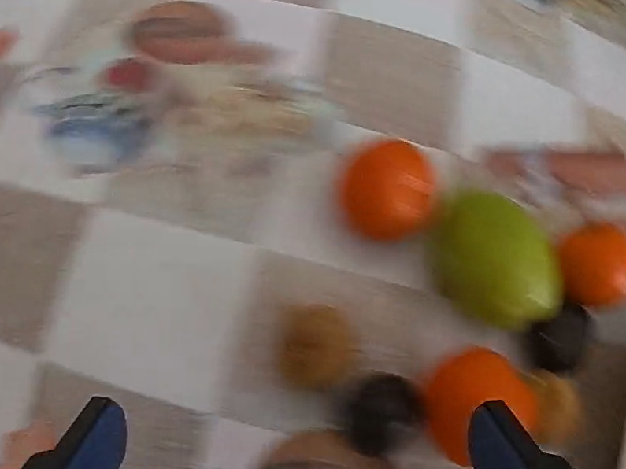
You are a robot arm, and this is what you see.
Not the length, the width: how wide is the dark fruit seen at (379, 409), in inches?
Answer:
approx. 1.1 in
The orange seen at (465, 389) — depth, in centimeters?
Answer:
approx. 13.1 cm
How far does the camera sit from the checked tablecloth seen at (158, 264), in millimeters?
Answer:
approx. 169 mm
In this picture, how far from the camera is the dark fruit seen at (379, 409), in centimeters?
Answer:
approx. 13.8 cm
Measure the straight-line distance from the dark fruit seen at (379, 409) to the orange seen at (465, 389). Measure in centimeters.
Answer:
approx. 2.6 cm
